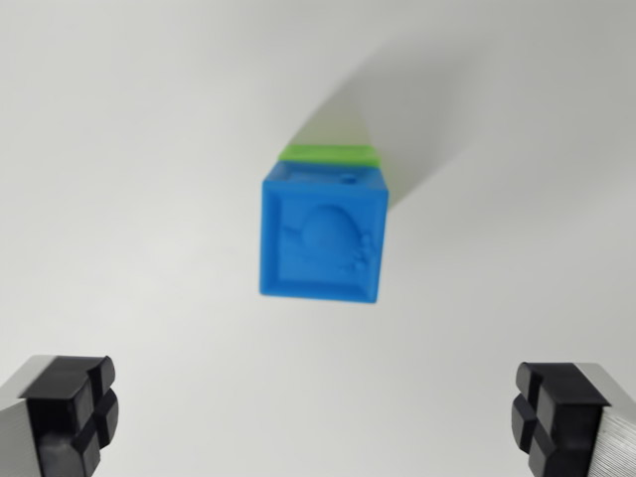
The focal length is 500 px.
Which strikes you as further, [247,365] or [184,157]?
[247,365]

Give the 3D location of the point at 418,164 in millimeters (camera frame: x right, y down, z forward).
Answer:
(58, -47, 313)

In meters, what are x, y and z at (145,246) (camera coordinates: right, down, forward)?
(-0.118, 0.004, 0.332)

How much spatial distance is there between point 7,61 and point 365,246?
24.4 cm

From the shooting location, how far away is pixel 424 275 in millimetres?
335

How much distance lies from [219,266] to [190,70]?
0.407 feet

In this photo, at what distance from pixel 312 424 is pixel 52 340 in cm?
19.3

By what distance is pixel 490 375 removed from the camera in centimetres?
35.7

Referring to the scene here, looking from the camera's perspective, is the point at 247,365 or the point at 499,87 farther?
the point at 247,365

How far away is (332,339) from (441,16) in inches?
8.46

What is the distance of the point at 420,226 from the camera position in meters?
0.33

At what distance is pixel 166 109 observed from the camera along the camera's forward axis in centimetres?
30.5

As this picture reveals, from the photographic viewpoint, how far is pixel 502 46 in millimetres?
293

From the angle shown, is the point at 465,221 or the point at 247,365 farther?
the point at 247,365

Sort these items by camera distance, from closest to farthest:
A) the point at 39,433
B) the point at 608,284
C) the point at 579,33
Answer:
the point at 39,433 → the point at 579,33 → the point at 608,284

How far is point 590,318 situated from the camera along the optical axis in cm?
34.3

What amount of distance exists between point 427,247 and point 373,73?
11.5 centimetres

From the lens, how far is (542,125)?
0.31m

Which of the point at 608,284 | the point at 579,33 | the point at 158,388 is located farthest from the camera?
the point at 158,388

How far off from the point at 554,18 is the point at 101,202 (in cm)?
29.3

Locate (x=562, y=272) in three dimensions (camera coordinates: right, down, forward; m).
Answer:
(0.156, 0.021, 0.334)

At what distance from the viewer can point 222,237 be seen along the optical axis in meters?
0.33

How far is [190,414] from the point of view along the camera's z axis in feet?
1.21
